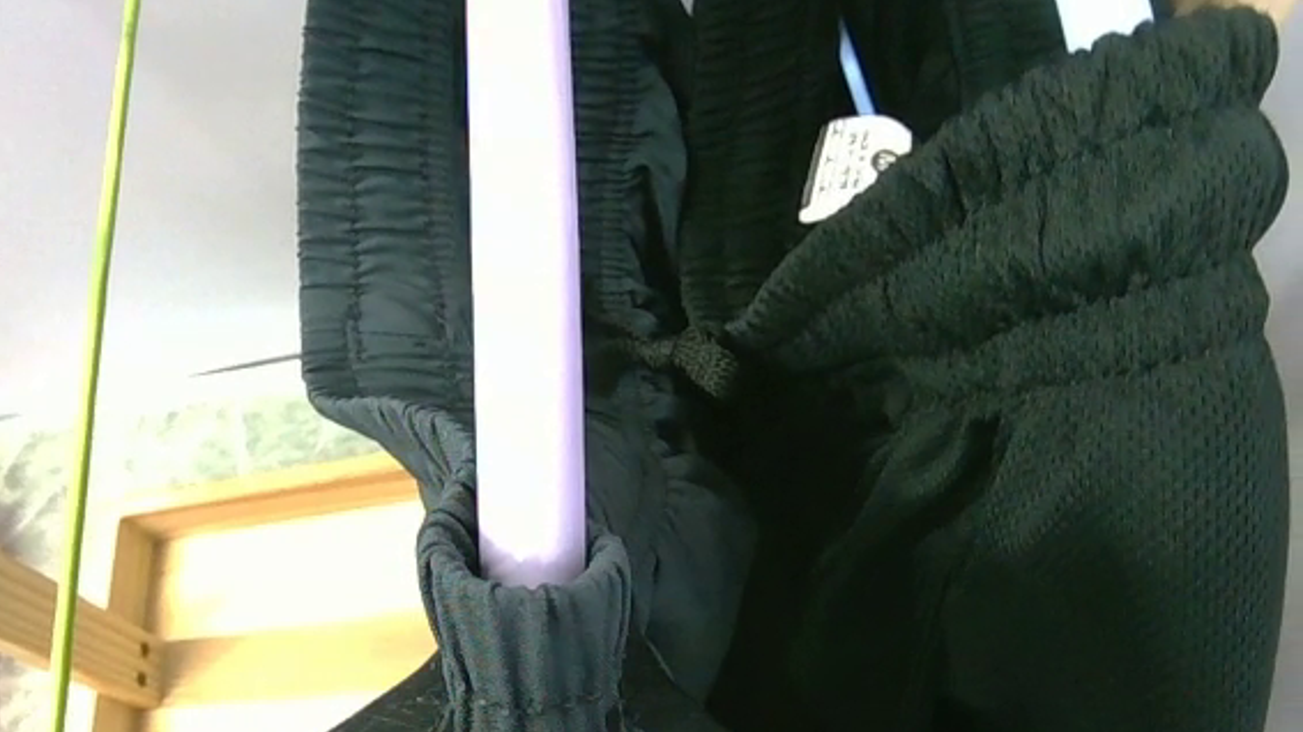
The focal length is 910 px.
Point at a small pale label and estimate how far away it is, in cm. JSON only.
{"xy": [859, 148], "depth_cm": 22.9}
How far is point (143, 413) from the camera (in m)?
0.73
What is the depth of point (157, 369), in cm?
74.1
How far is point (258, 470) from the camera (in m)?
0.69
